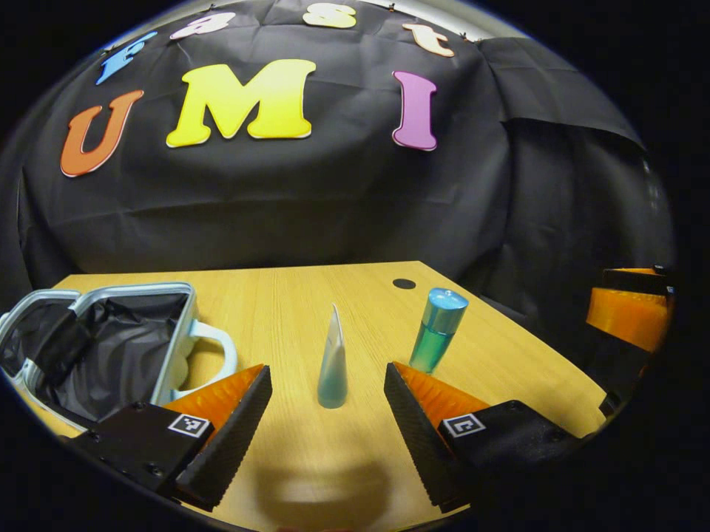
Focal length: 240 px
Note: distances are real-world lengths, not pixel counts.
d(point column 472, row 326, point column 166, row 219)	689 millimetres.
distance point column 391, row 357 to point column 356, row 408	98 millimetres.
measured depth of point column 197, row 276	463 millimetres.
